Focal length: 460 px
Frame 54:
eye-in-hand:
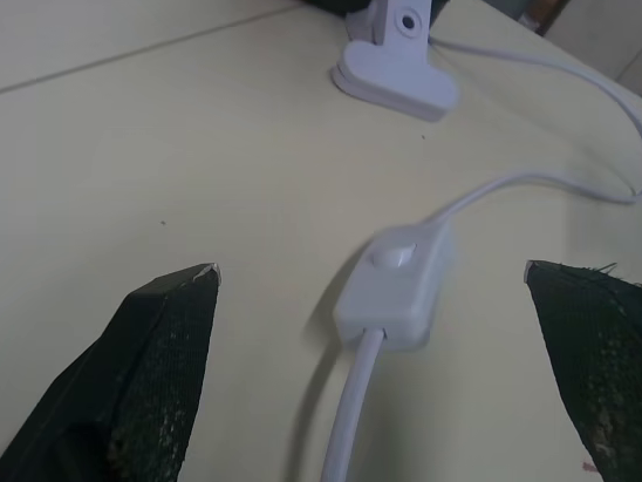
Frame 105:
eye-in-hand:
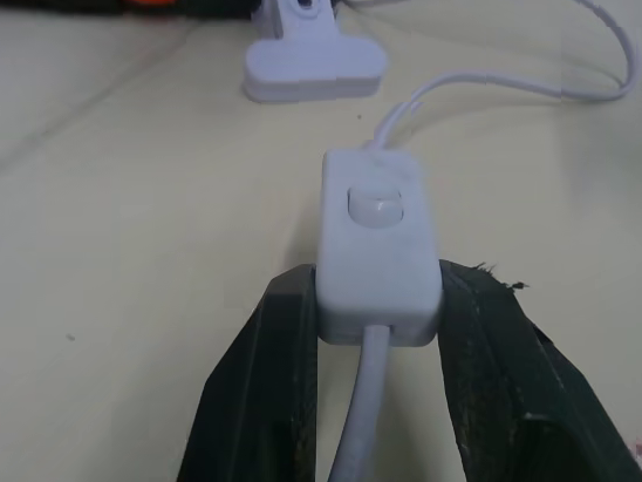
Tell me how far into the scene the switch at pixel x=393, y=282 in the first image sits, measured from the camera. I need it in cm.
Seen from the camera, the switch at pixel x=393, y=282 in the first image lies at a depth of 13.4 centimetres.
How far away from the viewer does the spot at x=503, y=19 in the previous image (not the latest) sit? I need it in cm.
The range from the camera to the spot at x=503, y=19 in the previous image (not the latest) is 46.3 centimetres.
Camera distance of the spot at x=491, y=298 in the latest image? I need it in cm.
From where the picture was taken, the spot at x=491, y=298 in the latest image is about 7.8 centimetres away.
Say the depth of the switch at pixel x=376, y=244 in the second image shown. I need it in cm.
The switch at pixel x=376, y=244 in the second image shown has a depth from the camera of 9.5 centimetres.
